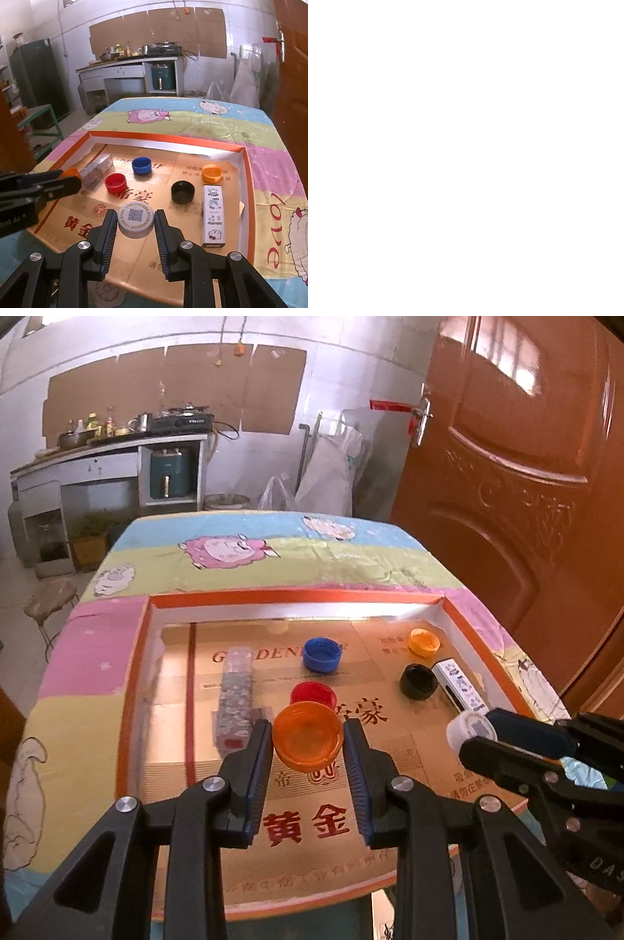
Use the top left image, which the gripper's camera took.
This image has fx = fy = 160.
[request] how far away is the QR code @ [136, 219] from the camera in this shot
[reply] 12.0 cm
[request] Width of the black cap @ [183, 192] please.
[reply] 2.9 cm
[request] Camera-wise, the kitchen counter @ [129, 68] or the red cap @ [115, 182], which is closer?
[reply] the red cap
